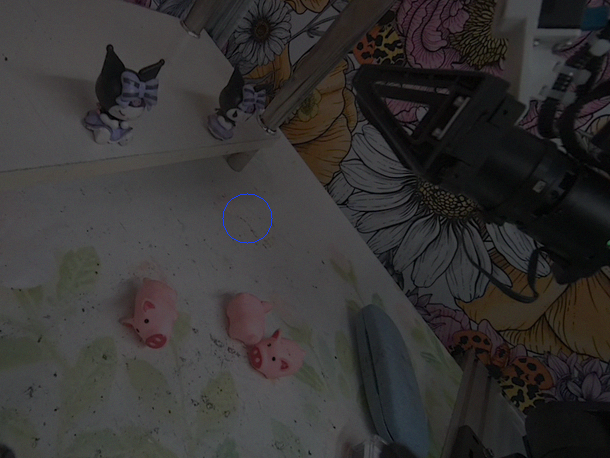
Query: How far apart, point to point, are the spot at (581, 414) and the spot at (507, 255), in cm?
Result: 33.2
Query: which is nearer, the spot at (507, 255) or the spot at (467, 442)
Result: spot at (467, 442)
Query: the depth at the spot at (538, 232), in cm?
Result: 35.3
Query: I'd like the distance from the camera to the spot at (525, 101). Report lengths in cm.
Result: 32.7
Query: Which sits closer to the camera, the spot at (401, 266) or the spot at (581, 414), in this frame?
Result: spot at (581, 414)
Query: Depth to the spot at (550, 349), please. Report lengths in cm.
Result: 74.0
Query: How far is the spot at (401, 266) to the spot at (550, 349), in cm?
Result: 23.2
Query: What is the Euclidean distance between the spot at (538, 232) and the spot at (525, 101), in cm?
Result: 8.9
